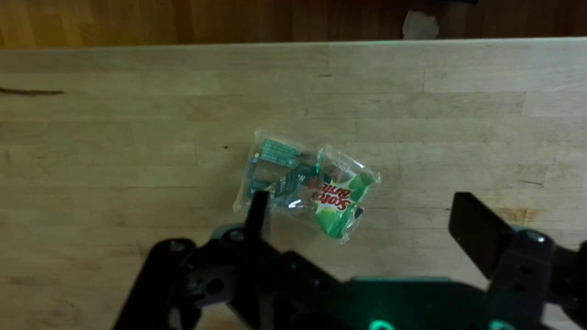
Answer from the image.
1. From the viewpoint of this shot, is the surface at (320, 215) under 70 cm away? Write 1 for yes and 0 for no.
1
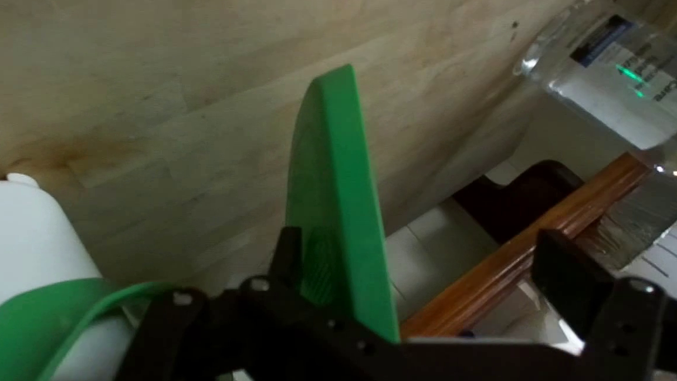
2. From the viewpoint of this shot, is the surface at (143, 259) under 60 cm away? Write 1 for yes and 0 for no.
1
